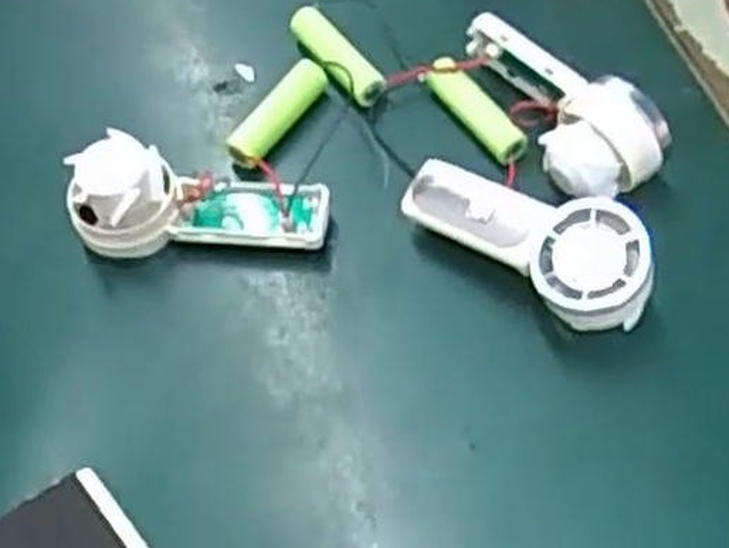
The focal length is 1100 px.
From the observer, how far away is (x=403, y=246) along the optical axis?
1.367 ft

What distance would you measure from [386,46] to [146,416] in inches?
8.01

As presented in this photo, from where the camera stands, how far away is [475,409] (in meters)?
0.375

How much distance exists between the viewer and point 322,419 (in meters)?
0.382

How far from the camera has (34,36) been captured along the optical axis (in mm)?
516

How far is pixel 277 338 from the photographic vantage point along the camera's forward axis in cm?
40.1

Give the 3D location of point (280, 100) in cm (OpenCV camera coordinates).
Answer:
(-3.4, -7.0, 44.3)

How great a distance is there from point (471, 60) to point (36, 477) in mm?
225

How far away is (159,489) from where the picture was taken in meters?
0.370

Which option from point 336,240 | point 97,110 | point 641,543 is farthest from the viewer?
point 97,110

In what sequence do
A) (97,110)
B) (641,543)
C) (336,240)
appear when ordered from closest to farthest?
(641,543) → (336,240) → (97,110)

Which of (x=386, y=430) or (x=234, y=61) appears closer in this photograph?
(x=386, y=430)

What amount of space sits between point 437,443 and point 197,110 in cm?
18.0

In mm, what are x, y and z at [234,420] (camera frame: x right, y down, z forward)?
(-44, 50, 384)

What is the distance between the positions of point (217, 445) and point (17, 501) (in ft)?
0.217

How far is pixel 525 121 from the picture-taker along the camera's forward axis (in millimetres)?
423

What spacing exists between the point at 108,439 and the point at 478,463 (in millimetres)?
125

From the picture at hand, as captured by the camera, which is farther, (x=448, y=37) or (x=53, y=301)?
(x=448, y=37)

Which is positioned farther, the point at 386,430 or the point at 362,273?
the point at 362,273

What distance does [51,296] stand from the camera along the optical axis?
41.9 centimetres

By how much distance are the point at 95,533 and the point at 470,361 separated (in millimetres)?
136

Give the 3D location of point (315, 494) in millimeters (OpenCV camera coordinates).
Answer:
(-16, 73, 367)

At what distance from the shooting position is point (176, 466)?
374 mm
